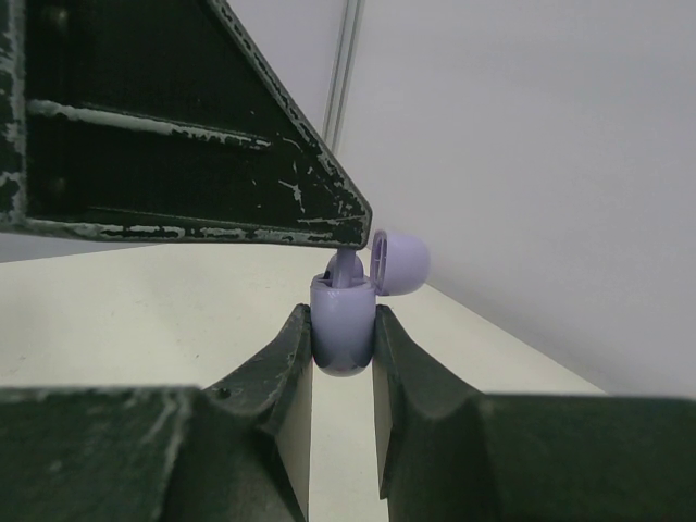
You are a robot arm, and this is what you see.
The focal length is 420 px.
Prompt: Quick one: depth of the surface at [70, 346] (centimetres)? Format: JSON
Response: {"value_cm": 44.3}

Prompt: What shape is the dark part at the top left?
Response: Roughly triangular, with a blunt tip

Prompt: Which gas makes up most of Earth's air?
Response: Nitrogen

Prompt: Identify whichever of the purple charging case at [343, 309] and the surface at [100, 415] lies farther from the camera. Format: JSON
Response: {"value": "purple charging case at [343, 309]"}

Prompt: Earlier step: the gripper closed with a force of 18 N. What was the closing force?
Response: The gripper closed with a force of 18 N.

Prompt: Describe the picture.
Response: Dark gripper fingers hold a small, rounded, open-topped object above a pale surface, while a worn dark pointed part reaches in from the upper left.

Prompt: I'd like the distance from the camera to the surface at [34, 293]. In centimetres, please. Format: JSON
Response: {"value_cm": 51.0}

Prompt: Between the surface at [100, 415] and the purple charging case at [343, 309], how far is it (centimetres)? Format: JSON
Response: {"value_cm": 8.9}

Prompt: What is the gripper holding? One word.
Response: Container

